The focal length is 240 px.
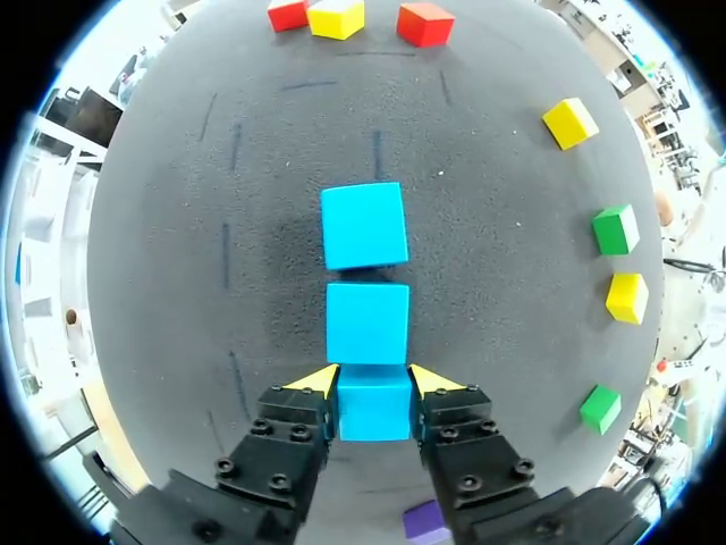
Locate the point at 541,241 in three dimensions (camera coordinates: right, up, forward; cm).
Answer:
(10.1, 2.2, 11.6)

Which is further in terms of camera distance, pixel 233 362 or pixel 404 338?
pixel 233 362

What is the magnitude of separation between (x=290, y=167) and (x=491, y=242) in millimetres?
113

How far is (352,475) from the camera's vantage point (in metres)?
0.114

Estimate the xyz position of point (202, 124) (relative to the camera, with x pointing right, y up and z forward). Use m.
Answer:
(-0.118, 0.106, 0.107)

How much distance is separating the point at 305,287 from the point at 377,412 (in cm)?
6.5

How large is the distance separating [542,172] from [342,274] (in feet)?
0.469

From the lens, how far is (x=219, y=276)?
0.359 ft

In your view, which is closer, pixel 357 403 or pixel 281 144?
pixel 357 403

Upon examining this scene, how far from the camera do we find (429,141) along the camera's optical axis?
113 millimetres

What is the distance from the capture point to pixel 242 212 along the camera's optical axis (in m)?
0.109

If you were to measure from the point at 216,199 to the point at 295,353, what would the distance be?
97 mm

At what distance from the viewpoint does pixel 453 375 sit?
115 mm

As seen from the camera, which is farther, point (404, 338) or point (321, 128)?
point (321, 128)

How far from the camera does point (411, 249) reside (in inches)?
4.46

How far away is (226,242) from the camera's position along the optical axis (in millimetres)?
109

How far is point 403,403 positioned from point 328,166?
0.115 metres

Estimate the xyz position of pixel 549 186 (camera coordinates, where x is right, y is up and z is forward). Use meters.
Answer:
(0.115, 0.059, 0.117)

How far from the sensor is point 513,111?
0.115 m

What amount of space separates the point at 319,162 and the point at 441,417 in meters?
0.125

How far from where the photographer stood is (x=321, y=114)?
0.110 meters
